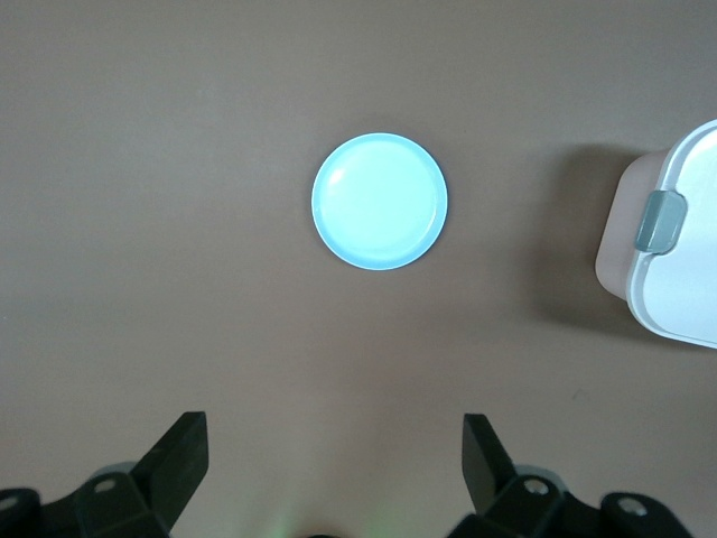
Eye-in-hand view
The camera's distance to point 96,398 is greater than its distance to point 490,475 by 22.4 inches.
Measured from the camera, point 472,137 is 23.3 inches away.
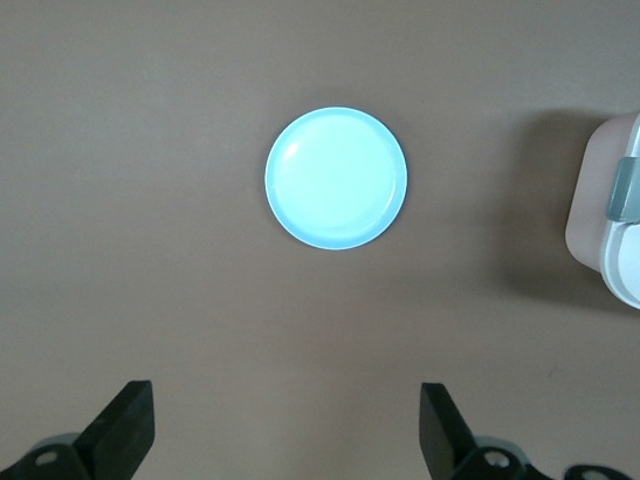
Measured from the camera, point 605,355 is 25.2 inches away.
